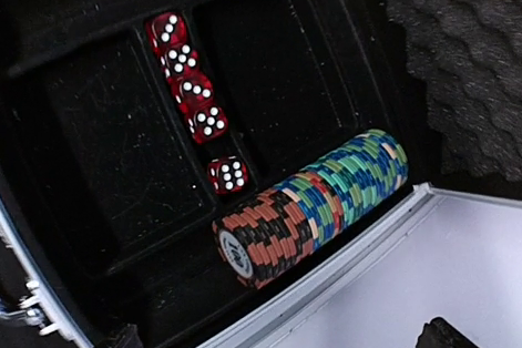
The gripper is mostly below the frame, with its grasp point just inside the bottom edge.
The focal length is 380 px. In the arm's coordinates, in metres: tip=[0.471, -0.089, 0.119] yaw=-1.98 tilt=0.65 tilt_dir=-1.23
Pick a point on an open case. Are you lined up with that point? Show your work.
Open case: at (53, 270)
Where the gripper would land, going straight down: (184, 256)
Gap right in the image ≈ -0.062 m
Gap up in the image ≈ 0.008 m (as if seen from straight overhead; perspective puts the point's pixel below the landing spot)
Image right, in the arm's axes = (cos(yaw), sin(yaw)) = (cos(-1.98), sin(-1.98)) = (-0.398, -0.917)
Image up, in the arm's axes = (-sin(yaw), cos(yaw)) = (0.917, -0.398)
Move = gap right · image right + gap up · image up = -0.062 · (-0.398, -0.917) + 0.008 · (0.917, -0.398) = (0.032, 0.054) m
New position = tip + move = (0.471, -0.089) + (0.032, 0.054) = (0.503, -0.035) m
Distance to move = √(0.032² + 0.054²) = 0.063 m
Lined up (within 0.02 m)? 0.063 ≥ 0.02, so no
